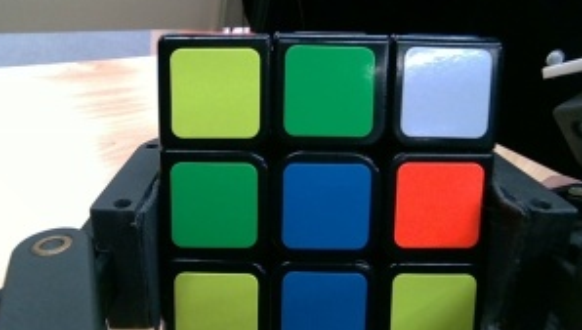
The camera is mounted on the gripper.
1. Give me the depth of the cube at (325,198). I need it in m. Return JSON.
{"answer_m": 0.084}
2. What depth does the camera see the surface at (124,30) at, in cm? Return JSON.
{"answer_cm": 167.7}
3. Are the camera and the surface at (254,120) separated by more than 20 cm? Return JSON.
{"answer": false}
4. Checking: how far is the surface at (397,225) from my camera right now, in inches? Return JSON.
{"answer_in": 3.4}
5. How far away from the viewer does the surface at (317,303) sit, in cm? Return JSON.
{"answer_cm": 8.7}
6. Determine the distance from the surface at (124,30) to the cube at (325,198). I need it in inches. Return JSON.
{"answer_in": 71.7}
